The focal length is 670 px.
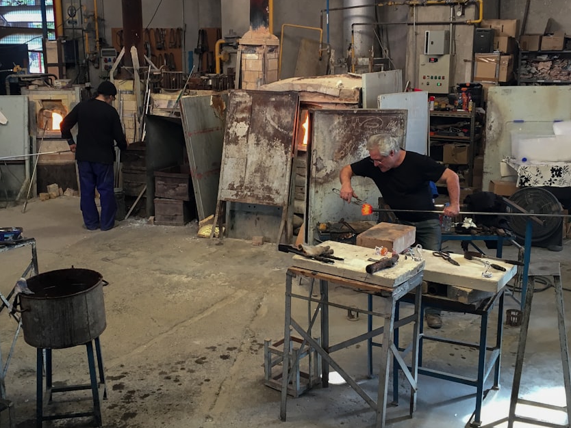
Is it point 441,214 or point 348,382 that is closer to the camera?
point 348,382

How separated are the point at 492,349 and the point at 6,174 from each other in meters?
7.71

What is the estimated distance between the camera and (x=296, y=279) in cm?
635

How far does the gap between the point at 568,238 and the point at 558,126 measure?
1313mm

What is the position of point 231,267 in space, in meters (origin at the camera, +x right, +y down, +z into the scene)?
(-0.54, 0.54, 6.68)

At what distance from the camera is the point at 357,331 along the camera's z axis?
5.22 metres

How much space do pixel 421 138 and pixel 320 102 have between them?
144cm

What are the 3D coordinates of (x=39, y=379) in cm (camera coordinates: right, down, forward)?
(-140, 94, 375)

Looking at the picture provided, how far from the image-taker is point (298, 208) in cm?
746

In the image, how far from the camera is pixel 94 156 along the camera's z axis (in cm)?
779

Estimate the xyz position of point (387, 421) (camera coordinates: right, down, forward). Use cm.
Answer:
(61, 123, 393)

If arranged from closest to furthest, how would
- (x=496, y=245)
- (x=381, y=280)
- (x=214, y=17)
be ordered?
(x=381, y=280), (x=496, y=245), (x=214, y=17)

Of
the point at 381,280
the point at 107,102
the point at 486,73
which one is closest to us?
the point at 381,280

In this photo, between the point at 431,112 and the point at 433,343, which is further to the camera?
the point at 431,112

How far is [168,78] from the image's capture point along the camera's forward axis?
34.4ft

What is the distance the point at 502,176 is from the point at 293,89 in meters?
2.74

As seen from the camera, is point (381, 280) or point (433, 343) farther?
point (433, 343)

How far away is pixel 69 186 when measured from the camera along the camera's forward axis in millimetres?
9847

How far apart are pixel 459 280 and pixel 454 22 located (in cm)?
718

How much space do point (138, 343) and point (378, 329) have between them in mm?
2089

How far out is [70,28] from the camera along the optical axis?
1334 centimetres

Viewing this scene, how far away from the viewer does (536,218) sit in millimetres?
6636

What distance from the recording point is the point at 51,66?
40.4ft
